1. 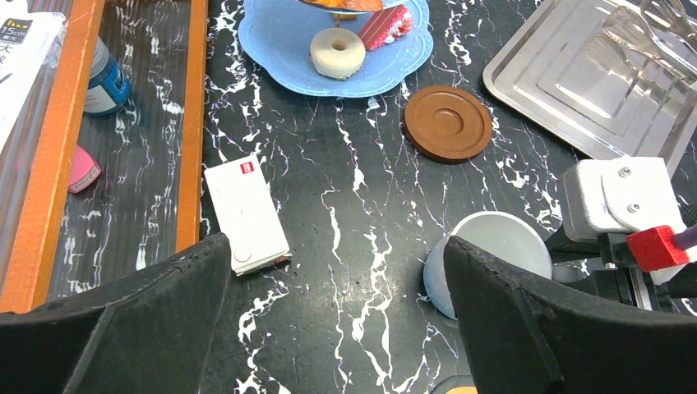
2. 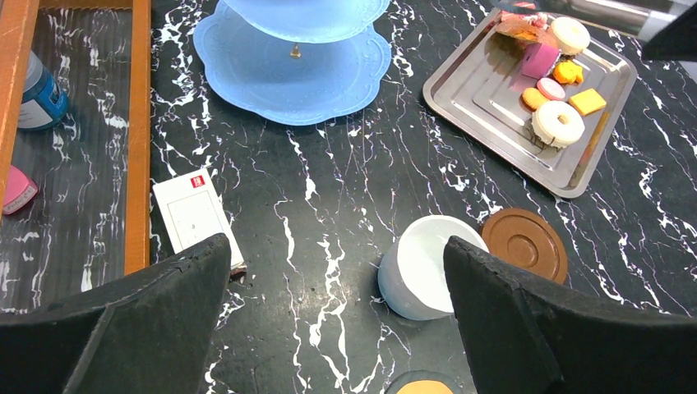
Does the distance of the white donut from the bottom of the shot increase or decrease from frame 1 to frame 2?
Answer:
decrease
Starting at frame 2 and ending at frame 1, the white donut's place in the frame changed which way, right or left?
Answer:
left
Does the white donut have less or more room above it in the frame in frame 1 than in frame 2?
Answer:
less
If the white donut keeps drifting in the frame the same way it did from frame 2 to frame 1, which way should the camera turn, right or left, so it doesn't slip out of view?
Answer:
left
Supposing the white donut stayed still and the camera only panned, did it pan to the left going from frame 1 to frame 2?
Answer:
yes
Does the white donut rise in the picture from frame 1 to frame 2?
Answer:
no
